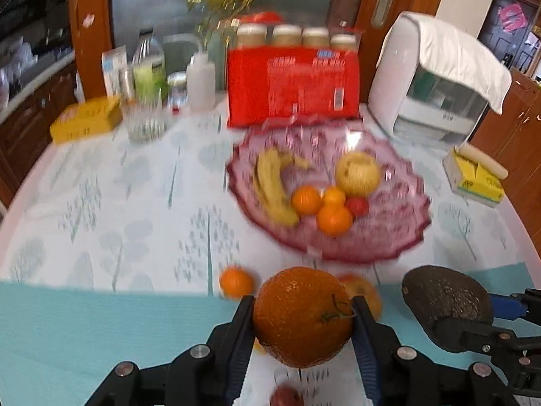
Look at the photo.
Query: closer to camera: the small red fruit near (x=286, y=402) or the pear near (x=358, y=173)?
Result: The small red fruit.
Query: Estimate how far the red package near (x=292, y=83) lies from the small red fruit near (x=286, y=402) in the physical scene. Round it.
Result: Approx. 49 centimetres.
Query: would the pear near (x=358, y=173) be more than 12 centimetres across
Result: Nope.
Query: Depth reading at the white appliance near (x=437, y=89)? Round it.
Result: Approx. 43 centimetres.
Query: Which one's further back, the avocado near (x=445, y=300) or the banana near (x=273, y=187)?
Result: The banana.
